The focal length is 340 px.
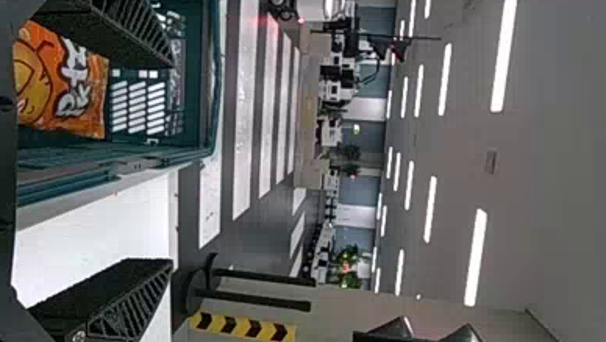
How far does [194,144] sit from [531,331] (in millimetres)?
3155

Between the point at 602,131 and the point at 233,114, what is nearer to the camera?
the point at 602,131

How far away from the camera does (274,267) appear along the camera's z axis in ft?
18.373

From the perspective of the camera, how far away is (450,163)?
17.694 ft

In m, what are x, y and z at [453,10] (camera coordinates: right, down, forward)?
(2.601, -2.784, 5.775)

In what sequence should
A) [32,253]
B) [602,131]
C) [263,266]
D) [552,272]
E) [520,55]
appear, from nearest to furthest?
[32,253] → [602,131] → [552,272] → [520,55] → [263,266]

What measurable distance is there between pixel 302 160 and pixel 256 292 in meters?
4.112

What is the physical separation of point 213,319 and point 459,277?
342.6 cm

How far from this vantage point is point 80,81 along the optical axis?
1.074ft

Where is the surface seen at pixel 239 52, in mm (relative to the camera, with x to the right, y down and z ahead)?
(-582, -1093, 3083)

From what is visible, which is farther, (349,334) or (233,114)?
(233,114)

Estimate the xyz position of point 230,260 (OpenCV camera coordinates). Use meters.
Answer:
(-0.715, 0.877, 3.346)

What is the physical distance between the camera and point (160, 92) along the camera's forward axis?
0.433 m

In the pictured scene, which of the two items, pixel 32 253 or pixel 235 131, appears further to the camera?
pixel 235 131

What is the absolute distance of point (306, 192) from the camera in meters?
8.951

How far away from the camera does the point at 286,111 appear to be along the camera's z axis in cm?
543.1

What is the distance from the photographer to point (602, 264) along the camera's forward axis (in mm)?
2143

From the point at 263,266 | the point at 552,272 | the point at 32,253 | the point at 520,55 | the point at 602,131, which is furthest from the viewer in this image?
the point at 263,266

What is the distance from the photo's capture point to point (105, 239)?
0.477m

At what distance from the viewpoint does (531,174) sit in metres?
3.011

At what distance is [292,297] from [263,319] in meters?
0.431

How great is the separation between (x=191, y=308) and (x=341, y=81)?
25.696 ft

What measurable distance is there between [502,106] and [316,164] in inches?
187.53
